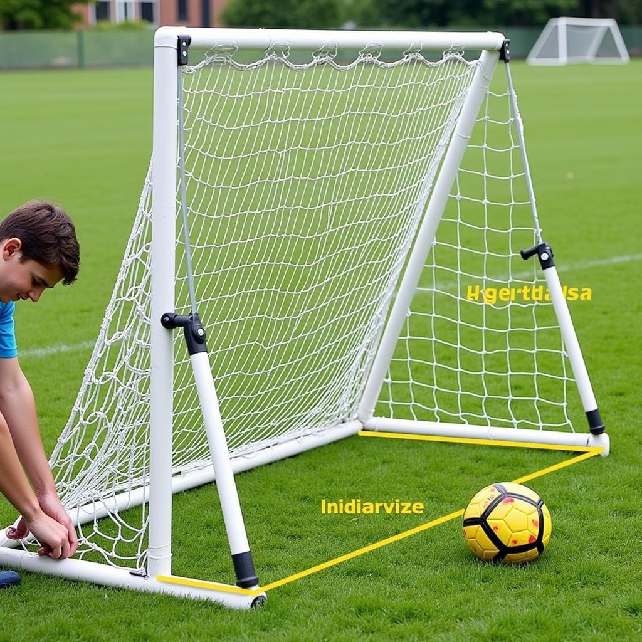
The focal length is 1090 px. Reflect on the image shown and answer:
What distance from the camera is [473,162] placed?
16.0 meters

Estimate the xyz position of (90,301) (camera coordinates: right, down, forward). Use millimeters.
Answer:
(-1777, -147, 8414)

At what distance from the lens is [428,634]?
11.2ft

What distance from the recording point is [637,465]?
5.01m

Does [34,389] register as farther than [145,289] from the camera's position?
Yes

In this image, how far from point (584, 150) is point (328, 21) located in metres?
45.1

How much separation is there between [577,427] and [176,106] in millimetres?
3010

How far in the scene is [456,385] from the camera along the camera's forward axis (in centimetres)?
641

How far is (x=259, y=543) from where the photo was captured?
4.21 m

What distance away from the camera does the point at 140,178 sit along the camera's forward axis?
15.0 meters

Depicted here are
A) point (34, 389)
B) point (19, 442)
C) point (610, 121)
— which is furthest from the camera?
point (610, 121)

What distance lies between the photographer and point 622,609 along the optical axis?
3584mm

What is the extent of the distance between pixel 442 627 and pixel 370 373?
7.64 feet

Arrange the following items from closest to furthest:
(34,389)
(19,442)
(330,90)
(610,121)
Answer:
(19,442)
(330,90)
(34,389)
(610,121)

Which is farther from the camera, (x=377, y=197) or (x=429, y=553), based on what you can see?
(x=377, y=197)

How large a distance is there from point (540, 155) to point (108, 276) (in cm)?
1008

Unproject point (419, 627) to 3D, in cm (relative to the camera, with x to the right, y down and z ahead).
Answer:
(31, 97, 344)

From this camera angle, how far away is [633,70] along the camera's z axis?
138 feet

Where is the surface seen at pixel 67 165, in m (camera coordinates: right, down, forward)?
(-3.81, -2.34, 16.38)

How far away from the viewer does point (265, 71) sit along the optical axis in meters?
4.46

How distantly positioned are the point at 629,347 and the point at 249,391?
2.90 m

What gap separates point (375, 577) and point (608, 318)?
440cm

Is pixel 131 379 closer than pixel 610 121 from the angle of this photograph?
Yes
